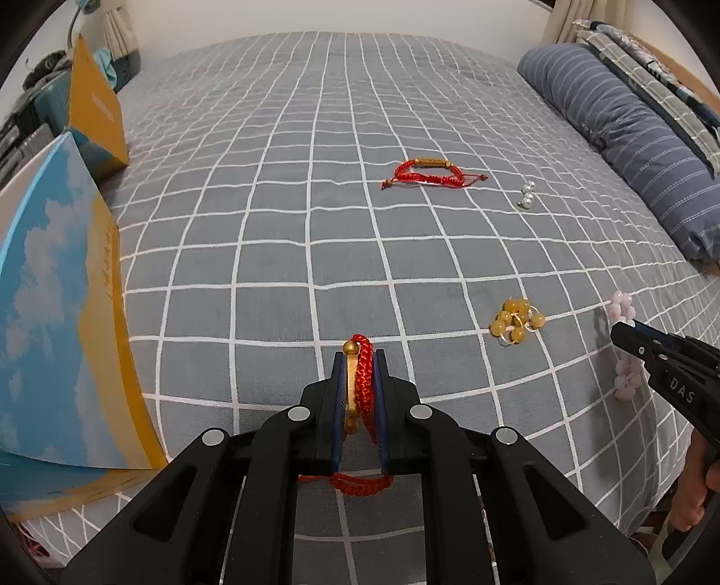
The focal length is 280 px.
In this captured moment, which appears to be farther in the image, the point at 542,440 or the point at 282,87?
the point at 282,87

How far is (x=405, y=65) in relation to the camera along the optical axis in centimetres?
53.6

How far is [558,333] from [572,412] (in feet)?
0.192

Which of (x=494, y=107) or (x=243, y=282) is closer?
(x=243, y=282)

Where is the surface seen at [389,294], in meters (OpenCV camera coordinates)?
(0.019, -0.001, 0.166)

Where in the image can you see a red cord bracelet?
[363,383]

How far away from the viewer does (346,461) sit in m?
0.119

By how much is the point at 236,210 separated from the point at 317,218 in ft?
0.216

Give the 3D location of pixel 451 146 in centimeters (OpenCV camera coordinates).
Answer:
(11.5, -18.4, 29.1)

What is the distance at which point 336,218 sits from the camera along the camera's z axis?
0.198 meters

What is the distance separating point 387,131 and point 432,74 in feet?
1.530

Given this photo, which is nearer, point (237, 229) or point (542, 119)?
point (237, 229)

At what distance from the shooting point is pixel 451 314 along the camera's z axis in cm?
16.2

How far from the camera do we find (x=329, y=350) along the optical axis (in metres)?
0.147

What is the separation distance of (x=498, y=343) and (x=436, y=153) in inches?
8.81

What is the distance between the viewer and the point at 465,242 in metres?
0.192

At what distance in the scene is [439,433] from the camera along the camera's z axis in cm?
6.6

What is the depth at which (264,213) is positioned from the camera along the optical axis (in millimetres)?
197
